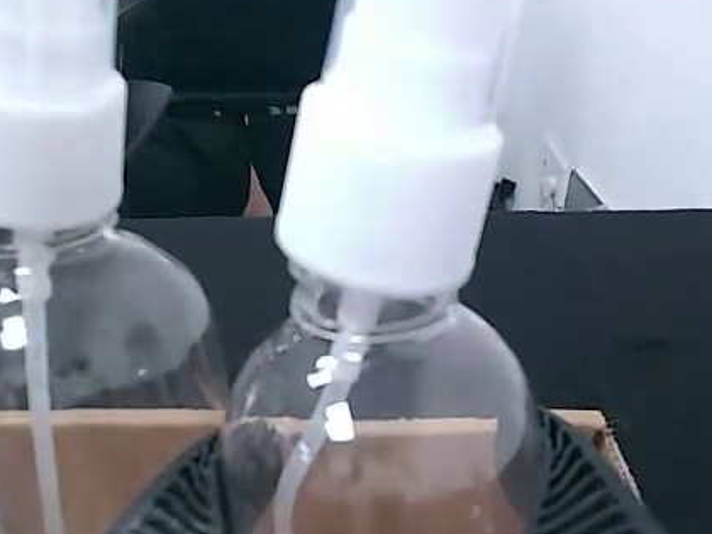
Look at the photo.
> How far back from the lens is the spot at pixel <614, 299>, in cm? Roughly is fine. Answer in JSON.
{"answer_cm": 28}
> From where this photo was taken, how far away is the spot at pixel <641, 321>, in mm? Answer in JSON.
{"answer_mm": 272}
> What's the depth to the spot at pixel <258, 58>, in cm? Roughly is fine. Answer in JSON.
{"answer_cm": 171}
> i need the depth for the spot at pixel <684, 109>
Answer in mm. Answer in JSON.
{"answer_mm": 930}
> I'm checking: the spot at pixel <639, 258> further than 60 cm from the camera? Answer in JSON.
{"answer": false}
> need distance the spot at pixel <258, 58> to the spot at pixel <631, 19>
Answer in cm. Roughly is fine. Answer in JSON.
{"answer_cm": 90}
